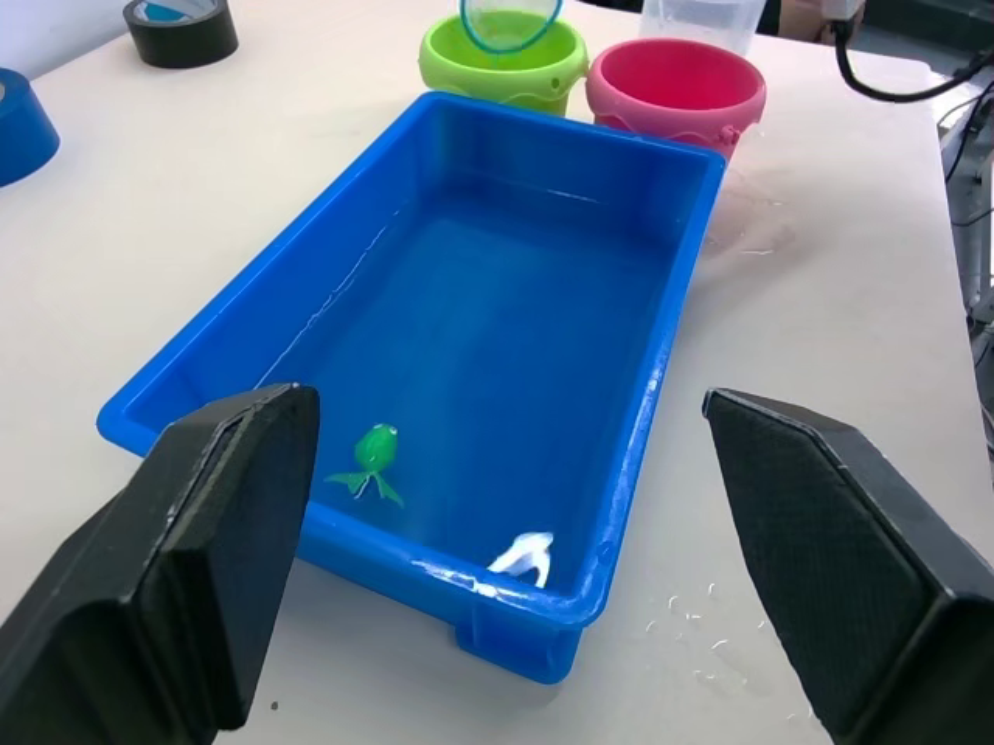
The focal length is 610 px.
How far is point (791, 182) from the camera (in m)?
0.47
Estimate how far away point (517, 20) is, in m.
0.44
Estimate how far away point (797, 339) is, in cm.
35.3
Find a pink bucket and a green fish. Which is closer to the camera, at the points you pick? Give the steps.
Pink bucket: pixel (671, 89), depth ≈ 43.9 cm
Green fish: pixel (378, 446), depth ≈ 26.3 cm
Compare the depths: 26.3 < 43.9
Closer: green fish
